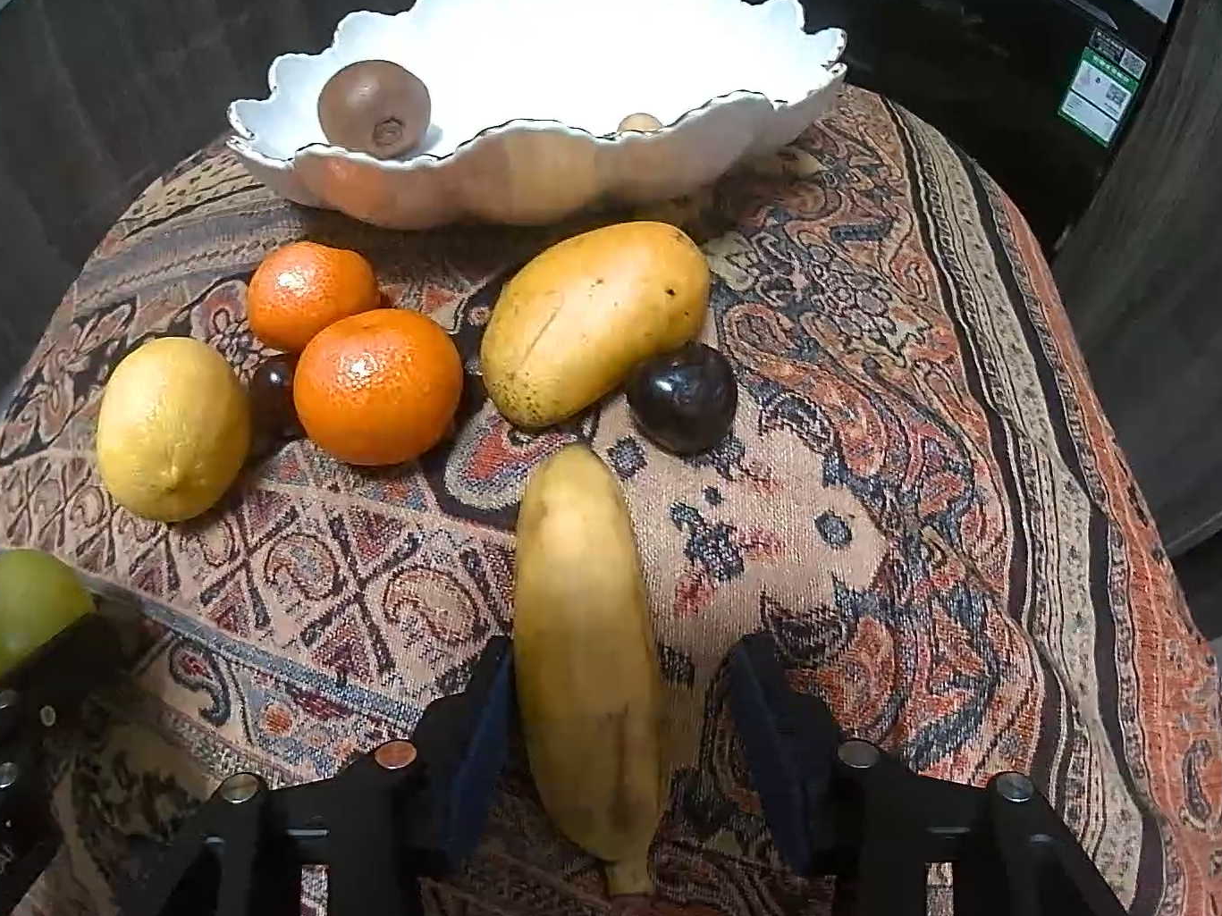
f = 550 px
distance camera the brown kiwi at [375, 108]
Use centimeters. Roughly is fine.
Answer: 18 cm
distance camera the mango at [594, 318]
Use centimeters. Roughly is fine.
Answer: 14 cm
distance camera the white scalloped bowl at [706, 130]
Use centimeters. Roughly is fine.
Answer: 13 cm
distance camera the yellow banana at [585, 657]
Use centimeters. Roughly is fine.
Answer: 10 cm
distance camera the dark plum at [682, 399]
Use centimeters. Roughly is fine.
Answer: 14 cm
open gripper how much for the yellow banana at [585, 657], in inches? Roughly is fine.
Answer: 1 in
